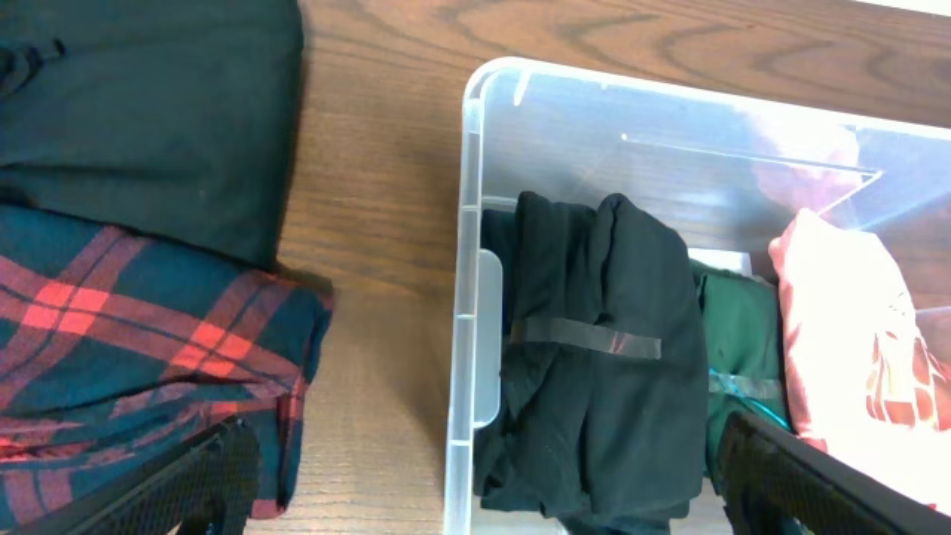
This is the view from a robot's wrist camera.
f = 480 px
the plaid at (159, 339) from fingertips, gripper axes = Left 17 cm / down 7 cm / forward 14 cm.
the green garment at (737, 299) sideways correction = Right 17 cm.
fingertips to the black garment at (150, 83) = 32 cm.
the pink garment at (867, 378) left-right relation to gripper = Right.
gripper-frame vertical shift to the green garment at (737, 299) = Down 8 cm.
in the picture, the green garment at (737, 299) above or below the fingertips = Above.
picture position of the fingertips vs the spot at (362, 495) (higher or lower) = Higher.
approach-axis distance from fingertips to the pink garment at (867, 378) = 17 cm.
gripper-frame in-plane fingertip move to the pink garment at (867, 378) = Right 25 cm / down 12 cm.
